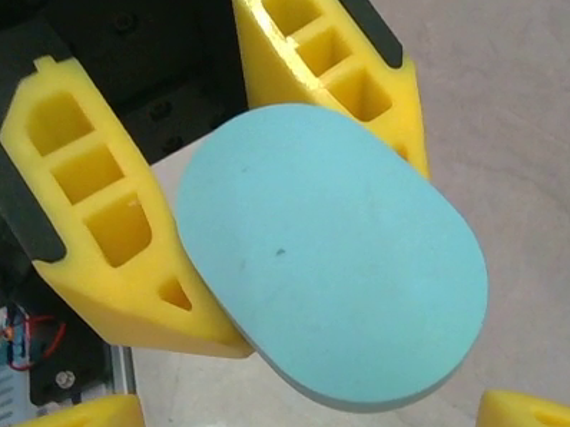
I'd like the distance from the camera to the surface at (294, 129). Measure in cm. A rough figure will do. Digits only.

10

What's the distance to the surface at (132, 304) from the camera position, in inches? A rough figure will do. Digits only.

4

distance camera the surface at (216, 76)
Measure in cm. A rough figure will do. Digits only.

16

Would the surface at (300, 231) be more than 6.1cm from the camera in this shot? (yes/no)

Yes

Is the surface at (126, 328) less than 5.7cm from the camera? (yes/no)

No

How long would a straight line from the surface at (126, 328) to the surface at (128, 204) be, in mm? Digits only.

22

